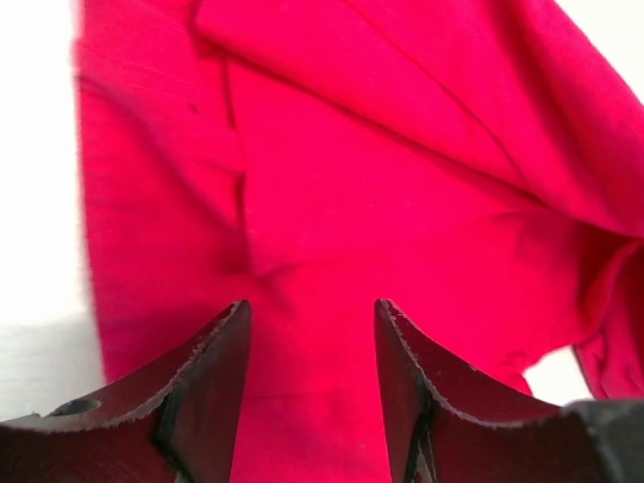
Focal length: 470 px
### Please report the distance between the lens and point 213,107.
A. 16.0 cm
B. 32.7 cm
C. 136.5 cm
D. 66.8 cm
A

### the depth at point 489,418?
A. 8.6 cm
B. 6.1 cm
B

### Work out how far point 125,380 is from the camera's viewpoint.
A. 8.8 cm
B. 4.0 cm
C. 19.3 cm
A

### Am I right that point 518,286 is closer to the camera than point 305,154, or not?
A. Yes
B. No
B

